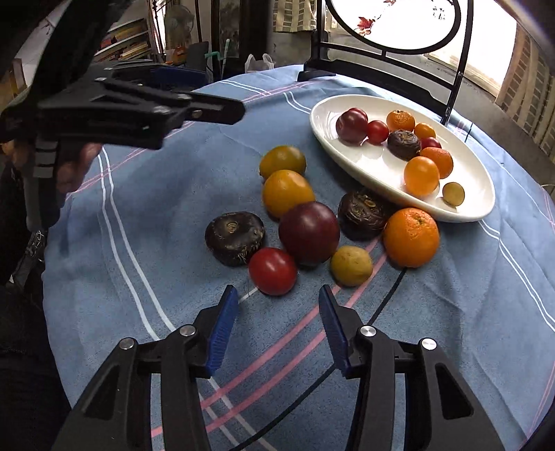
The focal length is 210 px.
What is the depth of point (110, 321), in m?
0.114
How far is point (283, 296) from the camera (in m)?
0.135
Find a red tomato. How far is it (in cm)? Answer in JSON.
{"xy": [273, 270], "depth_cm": 12.4}
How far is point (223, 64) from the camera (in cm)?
127.2
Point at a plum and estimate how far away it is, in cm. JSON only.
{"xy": [309, 232], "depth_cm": 12.7}
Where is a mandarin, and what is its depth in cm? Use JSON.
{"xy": [411, 237], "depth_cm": 12.6}
